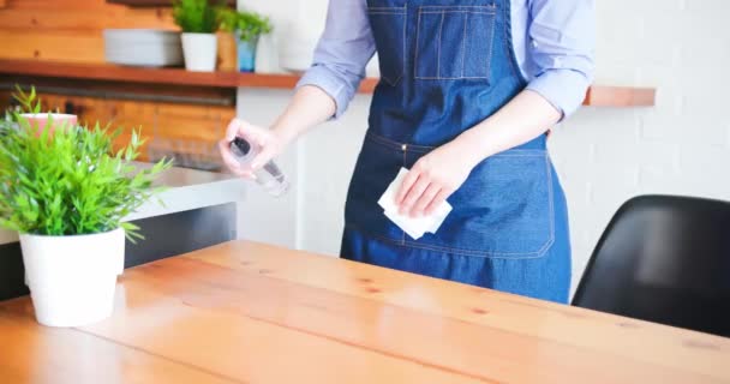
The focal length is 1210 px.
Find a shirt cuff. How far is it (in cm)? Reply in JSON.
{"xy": [562, 89], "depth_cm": 211.7}
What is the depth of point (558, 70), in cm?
213.4
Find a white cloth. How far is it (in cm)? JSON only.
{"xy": [406, 220], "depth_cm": 207.0}
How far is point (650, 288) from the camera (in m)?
2.117
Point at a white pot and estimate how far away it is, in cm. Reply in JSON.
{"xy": [72, 276], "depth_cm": 163.4}
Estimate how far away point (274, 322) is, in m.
1.679
